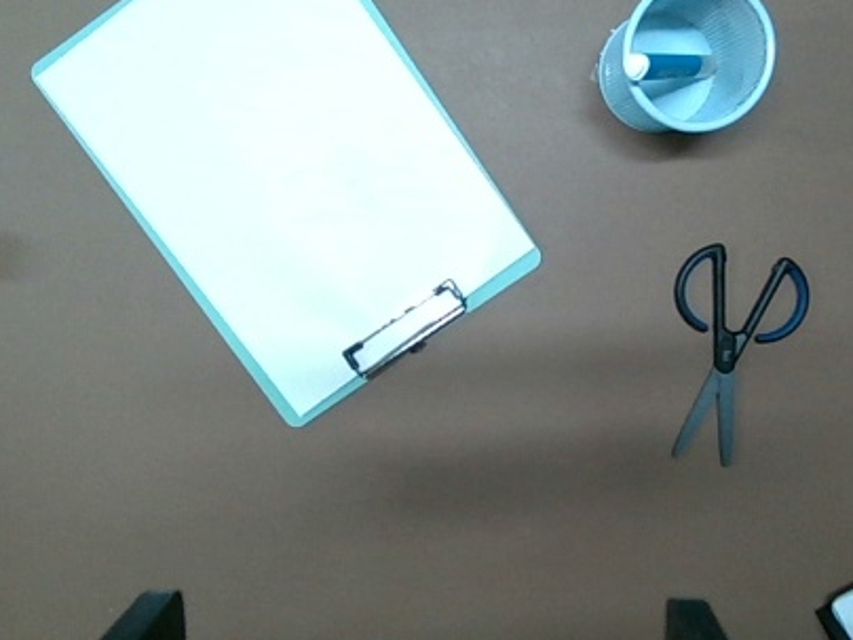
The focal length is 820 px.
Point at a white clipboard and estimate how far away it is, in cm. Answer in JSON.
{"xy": [250, 104], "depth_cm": 56.4}
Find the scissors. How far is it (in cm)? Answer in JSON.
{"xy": [727, 343], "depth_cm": 59.4}
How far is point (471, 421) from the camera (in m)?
0.60
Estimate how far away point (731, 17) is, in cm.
49.8
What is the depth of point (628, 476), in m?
0.61
